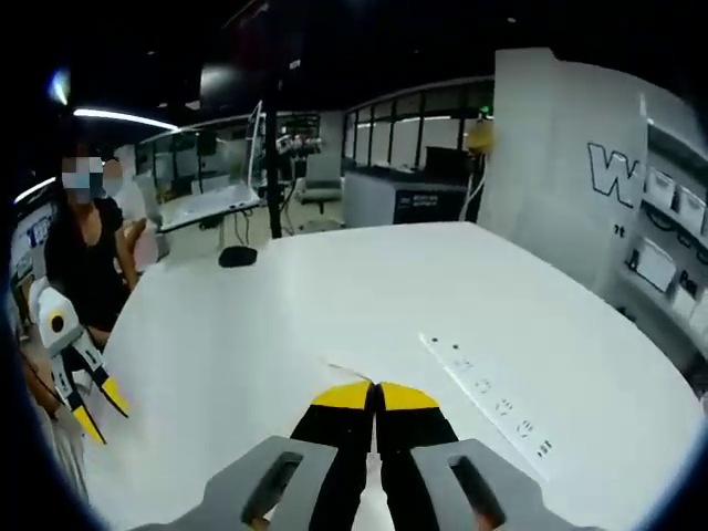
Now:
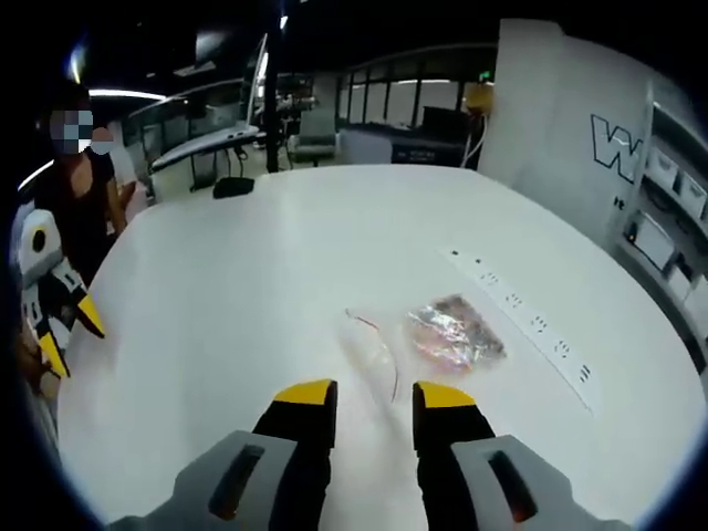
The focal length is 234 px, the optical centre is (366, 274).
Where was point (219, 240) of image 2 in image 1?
[226, 321]
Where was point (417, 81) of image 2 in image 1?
[420, 118]
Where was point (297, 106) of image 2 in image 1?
[304, 147]
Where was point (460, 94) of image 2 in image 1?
[461, 131]
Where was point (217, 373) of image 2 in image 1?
[232, 444]
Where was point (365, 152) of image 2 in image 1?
[369, 198]
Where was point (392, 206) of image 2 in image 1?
[383, 285]
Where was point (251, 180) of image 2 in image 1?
[254, 251]
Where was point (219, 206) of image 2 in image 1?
[226, 275]
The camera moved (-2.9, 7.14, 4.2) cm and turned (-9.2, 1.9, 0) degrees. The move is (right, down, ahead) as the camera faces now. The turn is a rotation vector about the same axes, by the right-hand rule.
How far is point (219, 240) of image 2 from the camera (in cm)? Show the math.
Match in image 1: (226, 321)
Lens distortion: too large to triangulate
Depth ≈ 28.0 cm
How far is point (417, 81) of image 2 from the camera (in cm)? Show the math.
Match in image 1: (420, 118)
Lens distortion: too large to triangulate
Depth ≈ 282.9 cm
